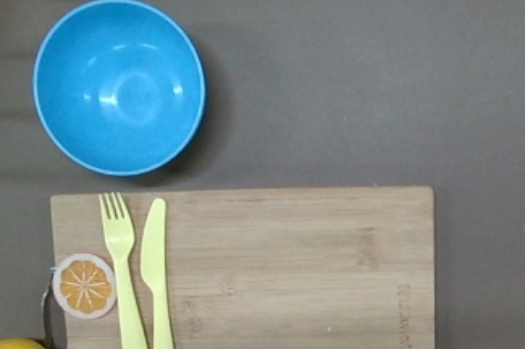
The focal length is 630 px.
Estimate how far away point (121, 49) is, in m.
0.52
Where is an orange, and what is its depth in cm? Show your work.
Location: (83, 277)
Edges: (84, 252), (84, 317)
Apparent span = 317 − 252 = 65 px
Physical span ≈ 5.7 cm
Depth = focal length × physical span ÷ apparent span = 630 × 5.7 ÷ 65 = 55.2 cm
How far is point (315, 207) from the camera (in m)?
0.54
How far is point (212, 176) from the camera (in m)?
0.55
